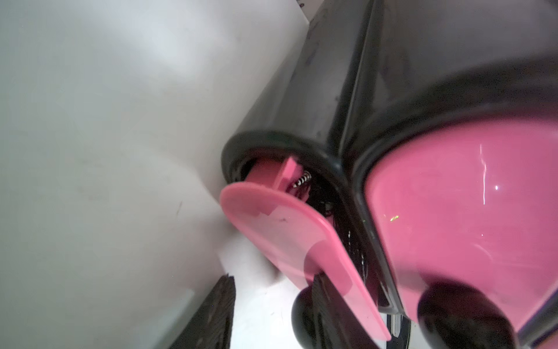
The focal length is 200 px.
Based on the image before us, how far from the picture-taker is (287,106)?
73 millimetres

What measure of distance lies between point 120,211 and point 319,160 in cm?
6.9

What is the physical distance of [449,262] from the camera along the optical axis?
2.87 inches

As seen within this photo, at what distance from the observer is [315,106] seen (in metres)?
0.070

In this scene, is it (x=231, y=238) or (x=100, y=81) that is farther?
(x=231, y=238)

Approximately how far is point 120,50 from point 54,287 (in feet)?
0.235

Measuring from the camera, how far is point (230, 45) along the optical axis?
10.9 cm

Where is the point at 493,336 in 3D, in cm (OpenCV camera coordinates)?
(8.0, 5.7, 7.2)

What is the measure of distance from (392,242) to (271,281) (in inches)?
3.25

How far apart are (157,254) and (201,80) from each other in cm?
7.3

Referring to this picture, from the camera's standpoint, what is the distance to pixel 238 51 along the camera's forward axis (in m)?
0.114

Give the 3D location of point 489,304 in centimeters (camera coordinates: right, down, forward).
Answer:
(8.5, 4.9, 7.7)

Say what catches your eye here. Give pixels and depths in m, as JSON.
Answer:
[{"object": "round black knob", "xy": [301, 311], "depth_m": 0.102}]

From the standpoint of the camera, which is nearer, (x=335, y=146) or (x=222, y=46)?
(x=335, y=146)

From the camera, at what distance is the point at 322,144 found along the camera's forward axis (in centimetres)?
6.1

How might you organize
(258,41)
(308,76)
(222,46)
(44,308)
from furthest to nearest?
(258,41) > (222,46) > (308,76) > (44,308)

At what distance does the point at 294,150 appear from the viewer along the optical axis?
64mm

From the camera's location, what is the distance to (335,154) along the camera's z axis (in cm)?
6.1
